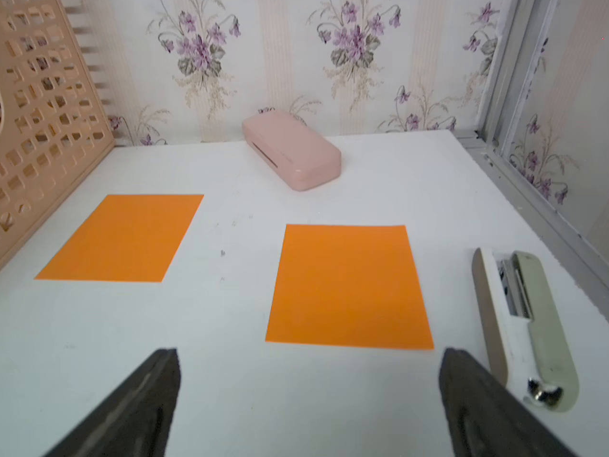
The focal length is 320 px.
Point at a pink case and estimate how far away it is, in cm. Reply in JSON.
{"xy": [305, 160], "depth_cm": 37.8}
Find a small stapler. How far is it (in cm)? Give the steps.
Location: (531, 365)
Endpoints: (485, 341), (558, 318)
Span in the image = sqrt((558 - 485)^2 + (341 - 318)^2) = 77 px
True span ≈ 4.8 cm
Distance = focal length * true span / span in the image = 320 * 4.8 / 77 = 19.9 cm
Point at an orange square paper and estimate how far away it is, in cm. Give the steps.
Location: (346, 299)
Endpoints: (275, 286), (419, 287)
Span in the image = sqrt((419 - 275)^2 + (287 - 286)^2) = 144 px
True span ≈ 11.8 cm
Distance = focal length * true span / span in the image = 320 * 11.8 / 144 = 26.2 cm
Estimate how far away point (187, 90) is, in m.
0.501
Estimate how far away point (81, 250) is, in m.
0.314
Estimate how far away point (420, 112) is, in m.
0.525
